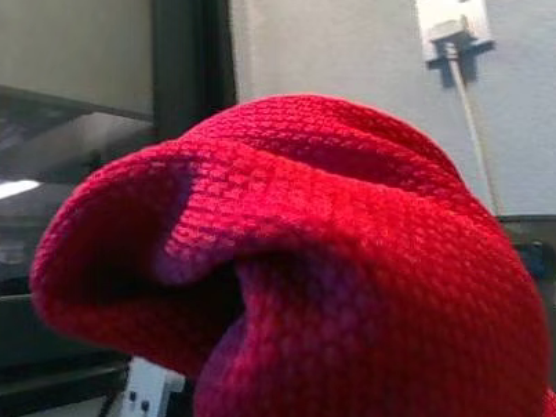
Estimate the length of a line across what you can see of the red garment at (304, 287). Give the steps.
Real span ≈ 6.4 cm
Endpoints: (32, 287), (534, 287)
Apparent span = 534 − 32 = 502 px
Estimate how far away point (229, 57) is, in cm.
82.6
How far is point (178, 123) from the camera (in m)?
0.783
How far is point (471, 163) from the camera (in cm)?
61.5
